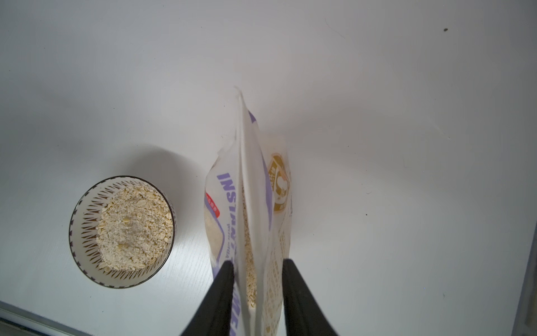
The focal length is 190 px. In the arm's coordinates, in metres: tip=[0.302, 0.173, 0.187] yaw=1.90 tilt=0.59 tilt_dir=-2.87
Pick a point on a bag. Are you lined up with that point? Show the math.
Bag: pixel (249, 208)
Going straight down, the gripper lands at: (262, 273)
Gap right in the image: about -0.007 m
Gap up in the image: about 0.031 m
Image right, in the arm's axes = (cos(yaw), sin(yaw)) = (cos(1.90), sin(1.90)) = (-0.323, 0.946)
Image up, in the arm's axes = (-sin(yaw), cos(yaw)) = (-0.946, -0.323)
Move = gap right * image right + gap up * image up = -0.007 * (-0.323, 0.946) + 0.031 * (-0.946, -0.323) = (-0.027, -0.017) m
Target = tip + move = (0.302, 0.173) + (-0.027, -0.017) = (0.275, 0.156) m
Length of the move = sqrt((-0.027)^2 + (-0.017)^2) = 0.032 m
Lined up (within 0.02 m)? 0.032 >= 0.02, so no
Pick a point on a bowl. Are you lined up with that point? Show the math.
Bowl: pixel (84, 218)
Going straight down, the gripper lands at: (262, 273)
Gap right in the image: about -0.202 m
Gap up in the image: about 0.007 m
Image right, in the arm's axes = (cos(yaw), sin(yaw)) = (cos(1.90), sin(1.90)) = (-0.323, 0.946)
Image up, in the arm's axes = (-sin(yaw), cos(yaw)) = (-0.946, -0.323)
Move = gap right * image right + gap up * image up = -0.202 * (-0.323, 0.946) + 0.007 * (-0.946, -0.323) = (0.059, -0.193) m
Target = tip + move = (0.302, 0.173) + (0.059, -0.193) = (0.361, -0.020) m
Length of the move = sqrt(0.059^2 + (-0.193)^2) = 0.202 m
Lined up (within 0.02 m)? 0.202 >= 0.02, so no
